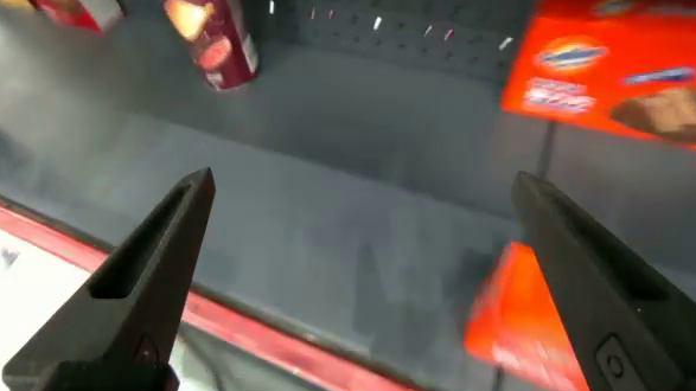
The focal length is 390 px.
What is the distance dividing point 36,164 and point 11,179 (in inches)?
1.12

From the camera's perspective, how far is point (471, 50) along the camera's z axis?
38.1 cm

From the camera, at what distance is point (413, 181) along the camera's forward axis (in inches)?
14.22

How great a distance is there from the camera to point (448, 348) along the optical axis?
0.287 m

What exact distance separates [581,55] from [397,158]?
0.174 metres

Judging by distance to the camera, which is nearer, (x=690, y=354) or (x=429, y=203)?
(x=690, y=354)

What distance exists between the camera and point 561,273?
9.8cm

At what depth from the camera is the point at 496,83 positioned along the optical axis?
406mm

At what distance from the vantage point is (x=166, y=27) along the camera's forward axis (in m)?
0.514

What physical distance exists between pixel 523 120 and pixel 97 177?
0.437m

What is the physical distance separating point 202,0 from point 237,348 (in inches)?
12.17

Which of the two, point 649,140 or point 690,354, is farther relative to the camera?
point 649,140

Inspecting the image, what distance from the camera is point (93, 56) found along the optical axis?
0.503 meters

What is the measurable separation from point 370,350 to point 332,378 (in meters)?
0.036

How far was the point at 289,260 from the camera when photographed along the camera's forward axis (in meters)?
0.331

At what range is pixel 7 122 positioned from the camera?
453 millimetres

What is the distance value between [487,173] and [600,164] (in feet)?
0.325

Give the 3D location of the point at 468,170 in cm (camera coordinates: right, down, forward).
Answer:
(11.2, -2.4, 36.1)

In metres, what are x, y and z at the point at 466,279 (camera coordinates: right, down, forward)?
(0.095, 0.067, 0.311)

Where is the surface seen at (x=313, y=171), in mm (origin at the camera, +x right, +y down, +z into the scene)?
(-34, -24, 376)

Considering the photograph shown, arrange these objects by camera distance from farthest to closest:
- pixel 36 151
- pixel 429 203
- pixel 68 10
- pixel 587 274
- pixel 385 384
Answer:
1. pixel 68 10
2. pixel 36 151
3. pixel 429 203
4. pixel 385 384
5. pixel 587 274

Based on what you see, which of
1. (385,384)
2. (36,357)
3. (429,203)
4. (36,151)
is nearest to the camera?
(36,357)

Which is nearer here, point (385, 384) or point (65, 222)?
point (385, 384)
